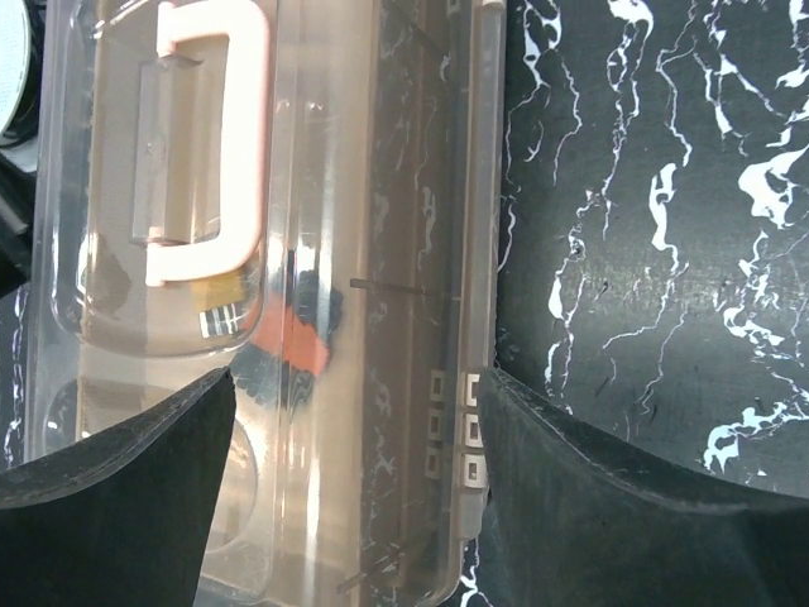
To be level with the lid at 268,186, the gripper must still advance 3.5 inches.
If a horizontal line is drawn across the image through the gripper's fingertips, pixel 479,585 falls below it.
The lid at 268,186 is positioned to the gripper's left.
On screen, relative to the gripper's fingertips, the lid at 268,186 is higher.
